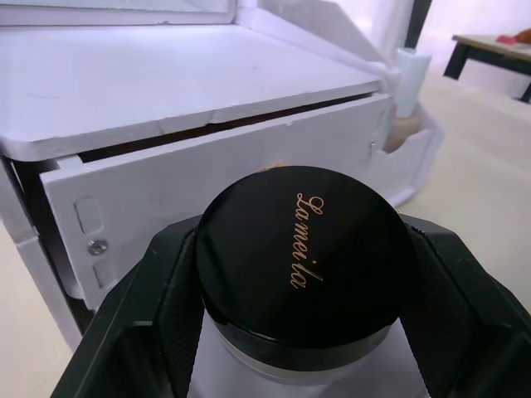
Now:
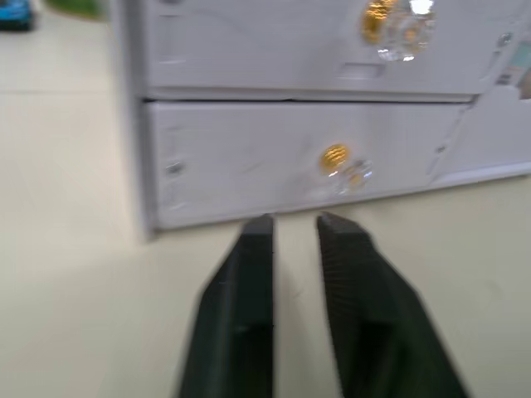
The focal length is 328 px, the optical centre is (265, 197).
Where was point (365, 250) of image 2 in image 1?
on the gripper
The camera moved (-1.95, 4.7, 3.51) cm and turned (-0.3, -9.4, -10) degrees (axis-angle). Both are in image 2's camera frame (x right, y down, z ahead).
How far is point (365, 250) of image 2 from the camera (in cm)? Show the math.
In image 1: it moves with the camera, so can't triangulate
Depth ≈ 7.7 cm
